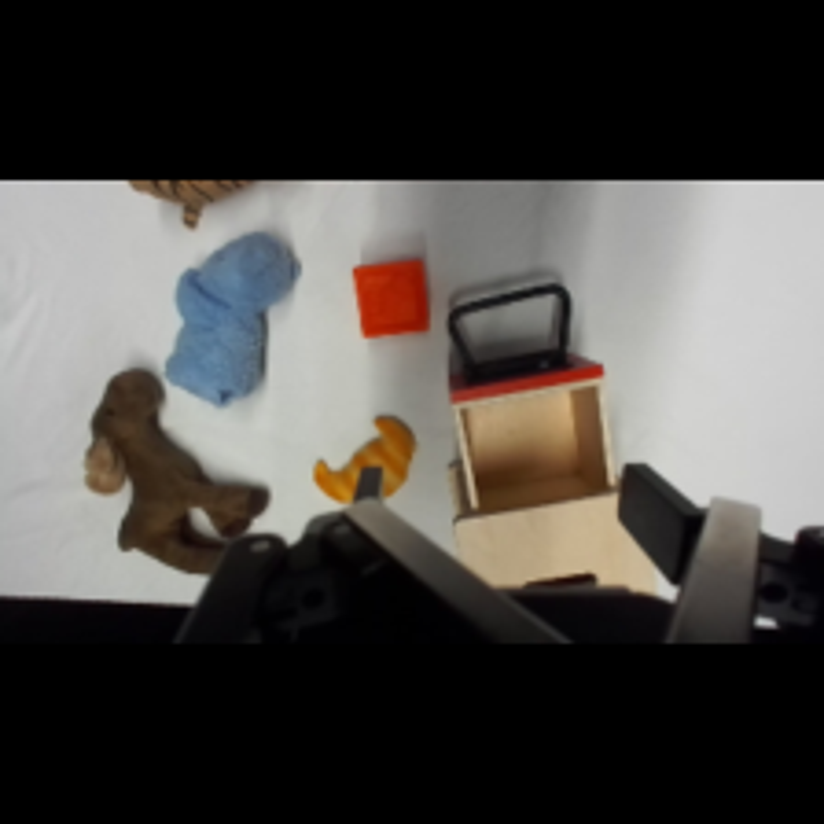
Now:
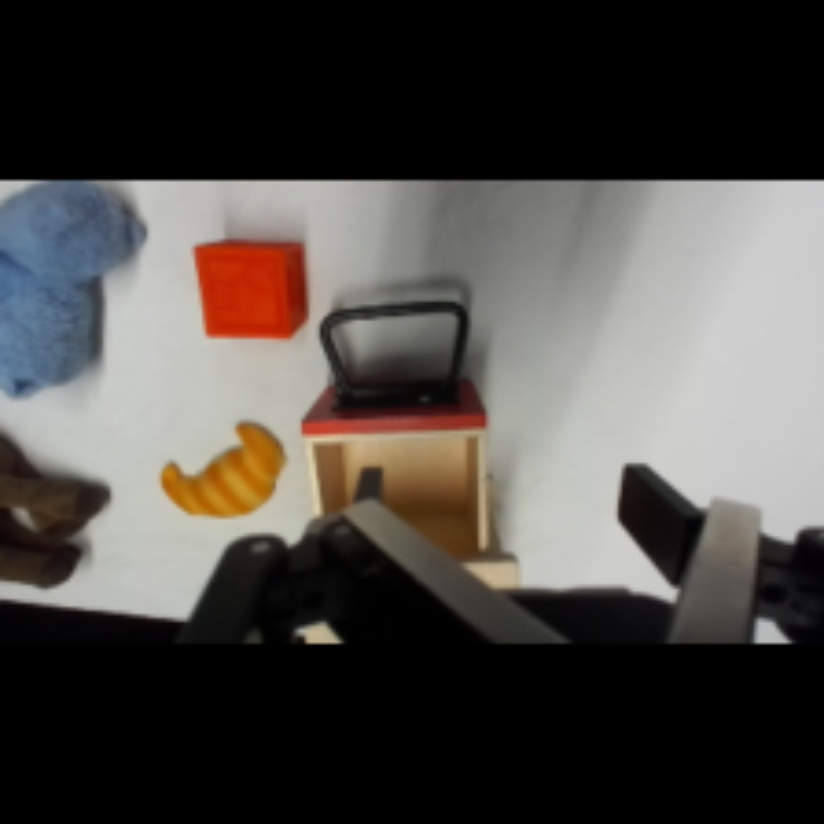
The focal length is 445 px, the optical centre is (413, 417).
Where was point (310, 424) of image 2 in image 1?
[456, 393]
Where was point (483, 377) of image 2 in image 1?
[582, 347]
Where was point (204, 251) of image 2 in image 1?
[360, 271]
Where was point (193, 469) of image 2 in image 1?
[338, 463]
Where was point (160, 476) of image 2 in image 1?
[313, 472]
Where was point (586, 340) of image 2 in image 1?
[669, 304]
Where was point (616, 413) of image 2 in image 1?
[705, 366]
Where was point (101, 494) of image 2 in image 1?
[262, 495]
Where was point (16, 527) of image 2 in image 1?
[194, 532]
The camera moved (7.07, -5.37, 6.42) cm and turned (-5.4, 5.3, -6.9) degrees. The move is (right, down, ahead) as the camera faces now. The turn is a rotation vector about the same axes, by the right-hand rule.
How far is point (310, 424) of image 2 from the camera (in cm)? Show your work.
Match in image 1: (456, 393)
Lens distortion: small
Without the rotation = (456, 393) rotated by (5.4, -5.3, 6.9) degrees = (420, 354)
Parallax in x = 420 - 310 = 110 px
Pixels from centre = 420 - 413 = 7 px
Depth = (focal length × move right - pixels from centre × move ahead) / parallax = (445 × 7.07 - 7 × 6.42) / 110 = (3146.15 - 44.94) / 110 = 3101.21 / 110 = 28.2 cm
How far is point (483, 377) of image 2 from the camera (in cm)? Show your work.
Match in image 1: (582, 347)
Lens distortion: small
Without the rotation = (582, 347) rotated by (5.4, -5.3, 6.9) degrees = (548, 324)
Parallax in x = 548 - 483 = 65 px
Pixels from centre = 548 - 413 = 135 px
Depth = (focal length × move right - pixels from centre × move ahead) / parallax = (445 × 7.07 - 135 × 6.42) / 65 = (3146.15 - 866.7) / 65 = 2279.45 / 65 = 35.1 cm
